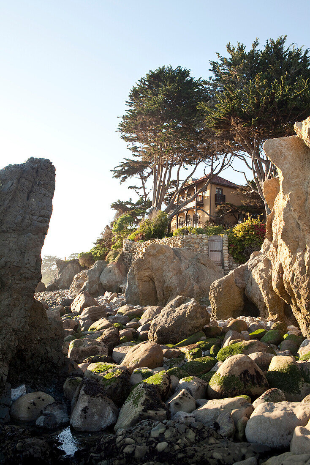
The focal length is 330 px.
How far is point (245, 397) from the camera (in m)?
5.078
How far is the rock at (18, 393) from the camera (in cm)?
579.7
